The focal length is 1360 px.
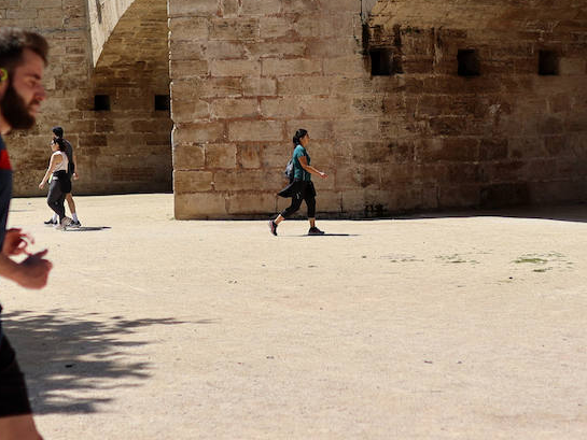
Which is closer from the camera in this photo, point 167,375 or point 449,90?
point 167,375

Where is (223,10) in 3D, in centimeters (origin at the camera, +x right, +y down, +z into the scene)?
(-91, -275, 1804)

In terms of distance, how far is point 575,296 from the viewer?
9821 mm

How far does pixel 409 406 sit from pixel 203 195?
40.8 feet

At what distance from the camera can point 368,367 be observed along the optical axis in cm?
714

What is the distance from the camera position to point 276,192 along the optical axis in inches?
722

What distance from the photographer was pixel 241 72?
59.4 ft

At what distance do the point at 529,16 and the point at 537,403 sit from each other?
43.6 feet

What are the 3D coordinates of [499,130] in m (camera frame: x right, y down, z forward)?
(2.89, -1.26, 19.04)

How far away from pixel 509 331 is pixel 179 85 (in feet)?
34.5

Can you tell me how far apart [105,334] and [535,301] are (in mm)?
3090

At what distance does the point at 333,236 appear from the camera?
15.4 metres

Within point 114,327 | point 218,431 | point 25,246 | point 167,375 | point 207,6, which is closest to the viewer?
point 25,246

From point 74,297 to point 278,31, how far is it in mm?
8304

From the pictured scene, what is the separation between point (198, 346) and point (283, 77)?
10.5 meters

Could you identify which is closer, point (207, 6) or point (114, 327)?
point (114, 327)

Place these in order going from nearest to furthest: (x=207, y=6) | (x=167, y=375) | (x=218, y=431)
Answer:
(x=218, y=431)
(x=167, y=375)
(x=207, y=6)

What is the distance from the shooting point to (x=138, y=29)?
28.1 meters

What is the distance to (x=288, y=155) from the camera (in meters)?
18.2

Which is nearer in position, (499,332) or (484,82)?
(499,332)

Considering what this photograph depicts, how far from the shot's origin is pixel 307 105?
711 inches

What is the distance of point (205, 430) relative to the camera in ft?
18.9

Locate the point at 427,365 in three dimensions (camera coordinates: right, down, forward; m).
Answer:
(0.71, 0.77, 7.18)
